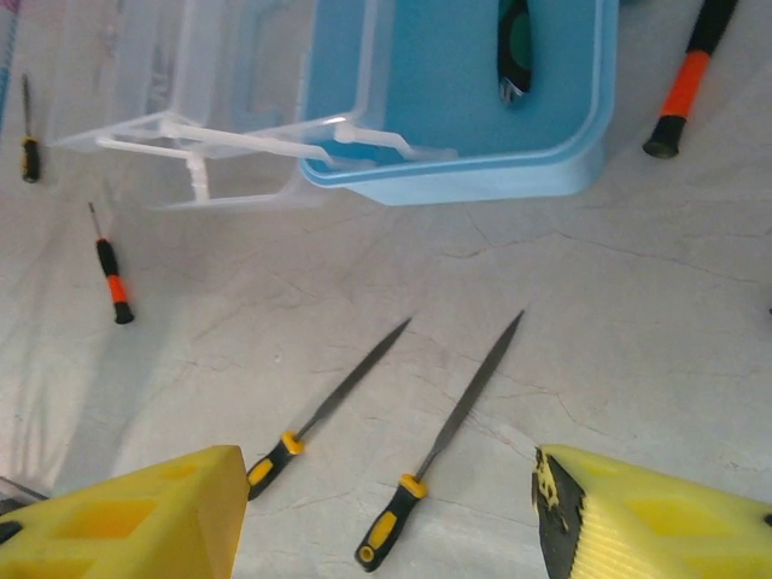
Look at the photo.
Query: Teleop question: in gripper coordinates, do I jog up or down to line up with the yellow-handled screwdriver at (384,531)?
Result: down
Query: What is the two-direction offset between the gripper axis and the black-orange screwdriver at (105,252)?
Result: left: 26.5 cm; down: 9.3 cm
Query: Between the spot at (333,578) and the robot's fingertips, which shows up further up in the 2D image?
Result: the robot's fingertips
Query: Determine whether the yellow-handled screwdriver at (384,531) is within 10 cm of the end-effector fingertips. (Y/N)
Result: N
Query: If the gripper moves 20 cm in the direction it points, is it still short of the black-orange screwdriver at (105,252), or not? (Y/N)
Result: Y
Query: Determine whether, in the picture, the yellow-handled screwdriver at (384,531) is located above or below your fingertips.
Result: below
